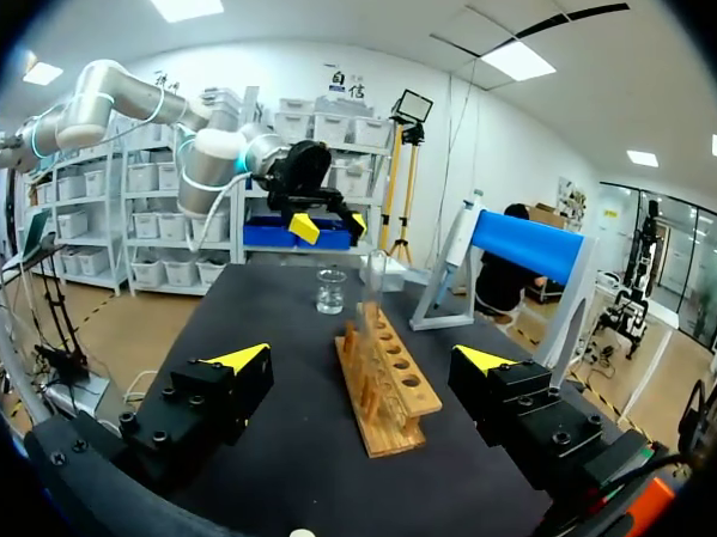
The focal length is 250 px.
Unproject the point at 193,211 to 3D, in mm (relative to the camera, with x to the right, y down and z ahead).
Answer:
(-322, -109, 406)

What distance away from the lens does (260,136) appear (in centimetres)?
42.6

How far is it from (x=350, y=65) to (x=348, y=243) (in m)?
1.875

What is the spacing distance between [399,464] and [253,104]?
2.111 meters

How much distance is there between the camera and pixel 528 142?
2669 mm

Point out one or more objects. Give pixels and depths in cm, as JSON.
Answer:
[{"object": "rack", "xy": [388, 376], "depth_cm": 27.0}]

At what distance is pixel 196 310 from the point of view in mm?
471

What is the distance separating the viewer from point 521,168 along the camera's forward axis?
2.762m

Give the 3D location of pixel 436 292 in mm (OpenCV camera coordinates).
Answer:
(158, 49, 496)

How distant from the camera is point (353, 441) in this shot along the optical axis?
248mm

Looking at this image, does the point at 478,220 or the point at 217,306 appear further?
the point at 217,306

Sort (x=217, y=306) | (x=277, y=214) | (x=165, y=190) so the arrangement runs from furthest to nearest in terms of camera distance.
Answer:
(x=277, y=214)
(x=165, y=190)
(x=217, y=306)

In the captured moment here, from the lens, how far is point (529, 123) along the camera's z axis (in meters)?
2.578

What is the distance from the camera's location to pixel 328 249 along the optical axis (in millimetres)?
1942

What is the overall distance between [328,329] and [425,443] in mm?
298

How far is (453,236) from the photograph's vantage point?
0.465m

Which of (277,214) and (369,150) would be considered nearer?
(369,150)

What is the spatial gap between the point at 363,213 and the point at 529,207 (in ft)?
7.001
